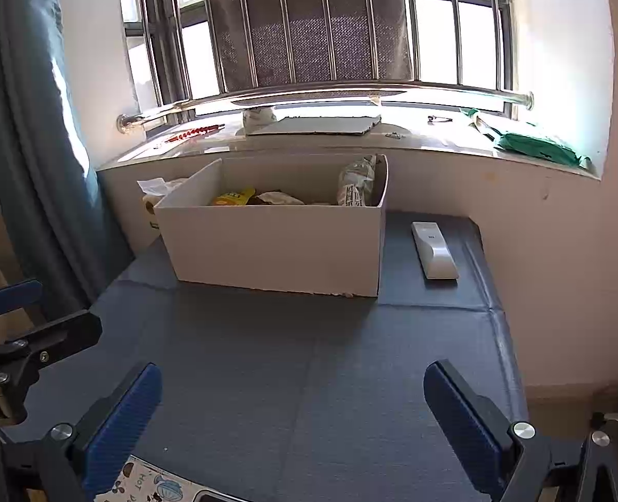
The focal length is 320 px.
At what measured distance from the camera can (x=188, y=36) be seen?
880mm

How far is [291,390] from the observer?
10.95 inches

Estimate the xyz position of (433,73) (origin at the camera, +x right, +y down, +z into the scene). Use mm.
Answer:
(373, -529, 785)

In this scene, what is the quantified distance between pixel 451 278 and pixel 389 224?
17.1 cm

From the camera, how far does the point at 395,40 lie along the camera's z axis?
76.0cm

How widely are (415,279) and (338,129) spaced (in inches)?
15.59

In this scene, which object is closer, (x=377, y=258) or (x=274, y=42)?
(x=377, y=258)

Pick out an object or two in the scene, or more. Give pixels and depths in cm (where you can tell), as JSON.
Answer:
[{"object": "crumpled pale wrapper", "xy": [280, 198]}, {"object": "blue curtain", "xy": [33, 123]}, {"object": "upright printed bag", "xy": [357, 182], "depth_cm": 41.5}, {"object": "white remote", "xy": [433, 249], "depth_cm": 41.0}, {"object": "yellow snack packet", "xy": [234, 198], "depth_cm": 52.1}, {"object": "dark blue table", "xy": [296, 355], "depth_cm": 31.4}]

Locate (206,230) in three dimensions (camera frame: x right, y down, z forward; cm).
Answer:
(-12.4, -2.6, 37.4)

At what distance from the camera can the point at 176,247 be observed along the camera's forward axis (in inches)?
15.87

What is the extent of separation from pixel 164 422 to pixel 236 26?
42.06 inches

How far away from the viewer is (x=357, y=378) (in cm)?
28.5

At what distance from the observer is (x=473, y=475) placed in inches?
2.47

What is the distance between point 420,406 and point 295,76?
95.1 cm

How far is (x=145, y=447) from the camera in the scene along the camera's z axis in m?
0.222

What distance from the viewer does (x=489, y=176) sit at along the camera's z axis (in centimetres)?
49.6

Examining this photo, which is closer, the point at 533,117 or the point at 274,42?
the point at 533,117

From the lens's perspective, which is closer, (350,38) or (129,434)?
(129,434)
